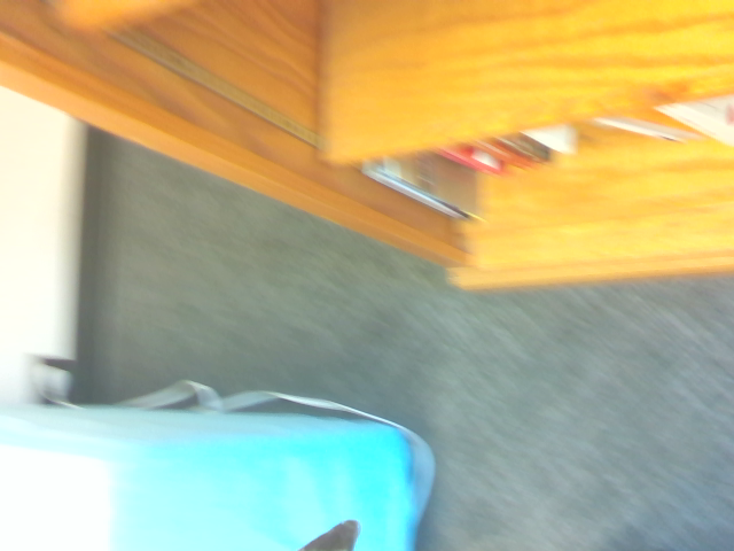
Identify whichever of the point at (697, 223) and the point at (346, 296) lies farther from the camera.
Between the point at (346, 296) and the point at (697, 223), the one that lies farther from the camera is the point at (346, 296).
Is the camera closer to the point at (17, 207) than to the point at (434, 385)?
no
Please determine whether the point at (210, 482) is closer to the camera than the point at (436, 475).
yes
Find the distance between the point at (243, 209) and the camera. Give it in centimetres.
The camera is separated from the point at (243, 209) by 148.1 cm.
